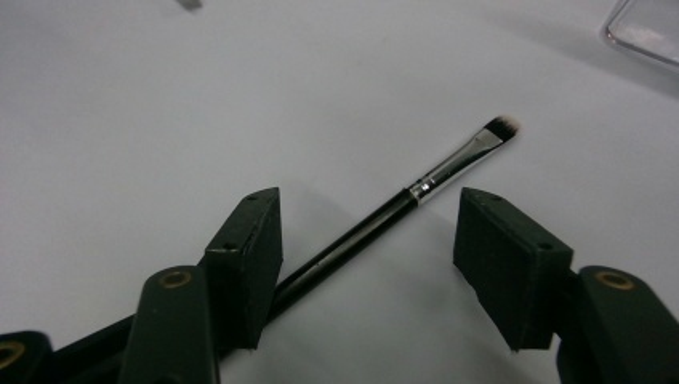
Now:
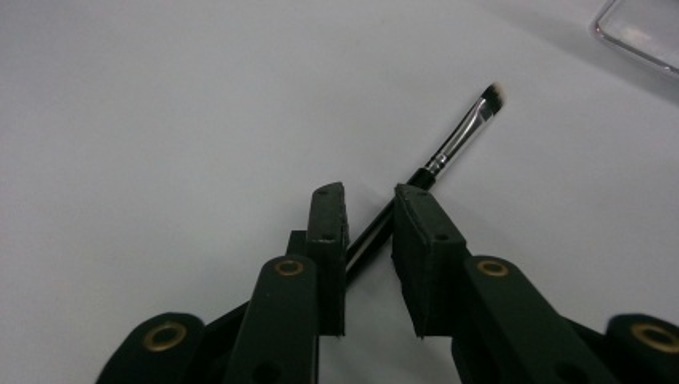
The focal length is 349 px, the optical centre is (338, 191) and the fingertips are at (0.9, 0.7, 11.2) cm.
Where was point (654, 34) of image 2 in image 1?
[666, 35]
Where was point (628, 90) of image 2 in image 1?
[647, 96]
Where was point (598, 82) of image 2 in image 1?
[613, 90]
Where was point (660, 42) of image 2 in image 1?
[673, 42]
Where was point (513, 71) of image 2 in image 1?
[522, 84]
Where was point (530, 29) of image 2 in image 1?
[538, 40]
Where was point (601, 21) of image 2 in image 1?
[611, 26]
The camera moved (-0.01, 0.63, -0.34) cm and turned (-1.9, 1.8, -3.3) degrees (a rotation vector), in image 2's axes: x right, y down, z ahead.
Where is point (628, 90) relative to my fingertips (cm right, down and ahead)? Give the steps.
In image 1: (647, 96)
Lens distortion: small
Without the rotation = (647, 96) rotated by (1.9, -1.8, 3.3) degrees = (636, 104)
Disparity in y = 104 − 90 = 14 px
Pixels from centre = 104 − 191 = -87 px
Depth = (focal length × move down − pixels from centre × move ahead) ÷ disparity = (349 × 0.63 − (-87) × (-0.34)) ÷ 14 = (219.87 − 29.58) ÷ 14 = 190.29 ÷ 14 = 13.6 cm
Right of the camera = (x − centre x) × depth ÷ focal length = (628 − 338) × 13.6 ÷ 349 = 11.3 cm
Down from the camera = (y − centre y) × depth ÷ focal length = (90 − 191) × 13.6 ÷ 349 = -3.9 cm
Offset = (right, down, depth) − fingertips = (11.3, -3.9, 13.6) − (0.9, 0.7, 11.2) = (10.4, -4.6, 2.4) cm
Between the fingers? no
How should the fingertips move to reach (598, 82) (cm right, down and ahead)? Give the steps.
In image 1: (613, 90)
Lens distortion: small
Without the rotation = (613, 90) rotated by (1.9, -1.8, 3.3) degrees = (604, 95)
Disparity in y = 95 − 82 = 13 px
Pixels from centre = 95 − 191 = -96 px
Depth = (focal length × move down − pixels from centre × move ahead) ÷ disparity = (349 × 0.63 − (-96) × (-0.34)) ÷ 13 = (219.87 − 32.64) ÷ 13 = 187.23 ÷ 13 = 14.4 cm
Right of the camera = (x − centre x) × depth ÷ focal length = (598 − 338) × 14.4 ÷ 349 = 10.7 cm
Down from the camera = (y − centre y) × depth ÷ focal length = (82 − 191) × 14.4 ÷ 349 = -4.5 cm
Offset = (right, down, depth) − fingertips = (10.7, -4.5, 14.4) − (0.9, 0.7, 11.2) = (9.8, -5.2, 3.2) cm
Between the fingers? no
